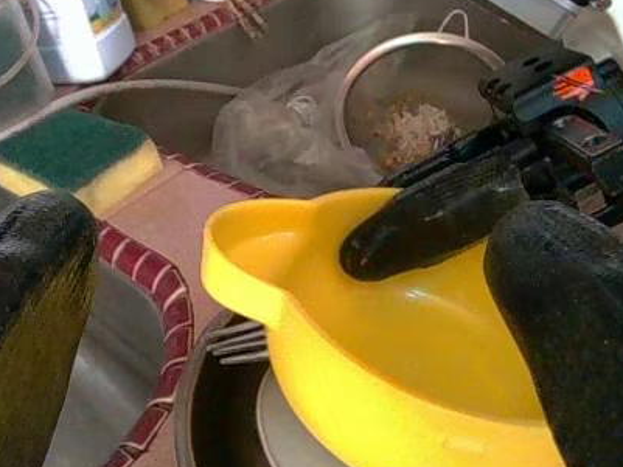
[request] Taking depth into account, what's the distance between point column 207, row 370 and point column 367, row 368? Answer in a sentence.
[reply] It comes to 0.087 m.
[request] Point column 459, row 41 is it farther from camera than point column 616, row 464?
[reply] Yes
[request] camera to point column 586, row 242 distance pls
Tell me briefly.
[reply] Estimated at 0.086 m.
